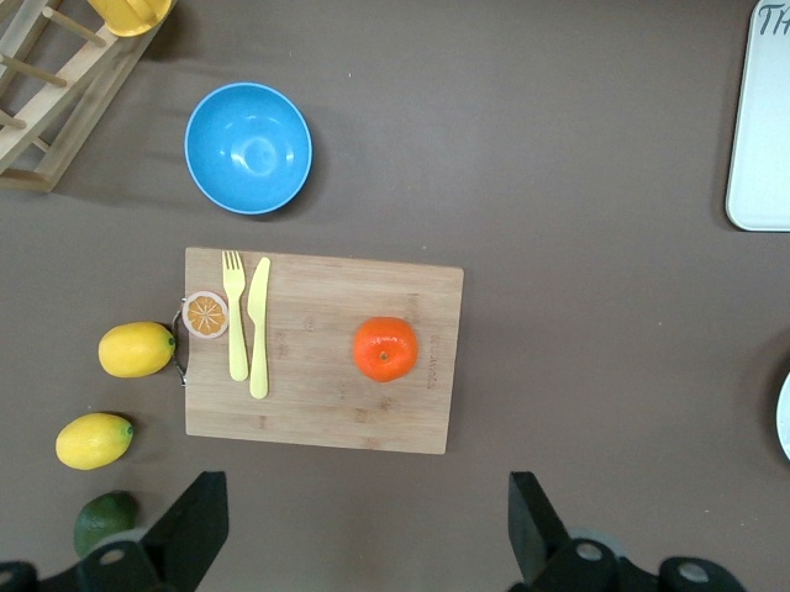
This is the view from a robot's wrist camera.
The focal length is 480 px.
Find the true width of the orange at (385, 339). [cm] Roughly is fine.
Roughly 7 centimeters.

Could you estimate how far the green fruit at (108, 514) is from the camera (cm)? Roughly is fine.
The green fruit at (108, 514) sits about 58 centimeters away.

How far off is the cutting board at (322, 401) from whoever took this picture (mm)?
592 millimeters from the camera.

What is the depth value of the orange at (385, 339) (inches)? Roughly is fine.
Depth: 21 inches.

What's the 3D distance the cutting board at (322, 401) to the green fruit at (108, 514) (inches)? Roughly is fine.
~12 inches

